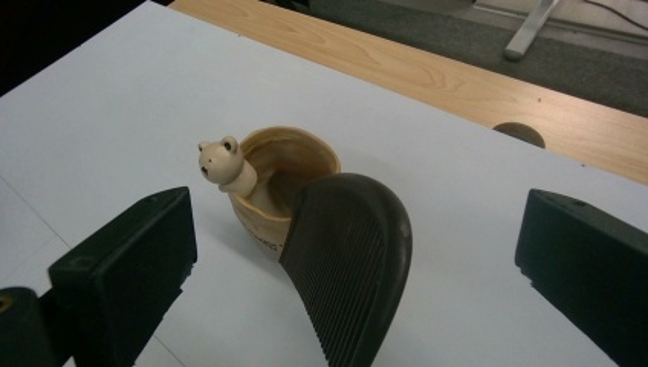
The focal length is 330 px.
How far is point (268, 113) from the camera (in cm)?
34.9
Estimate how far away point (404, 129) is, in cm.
31.7
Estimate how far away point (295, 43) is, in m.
0.44
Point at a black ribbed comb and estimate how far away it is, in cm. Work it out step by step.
Position in the image: (350, 265)
Edges: (321, 346), (369, 177)
Size in the image = sqrt((369 - 321)^2 + (346 - 177)^2) = 176 px
Actual size: about 5.2 cm
Depth = focal length * actual size / size in the image = 330 * 5.2 / 176 = 9.8 cm
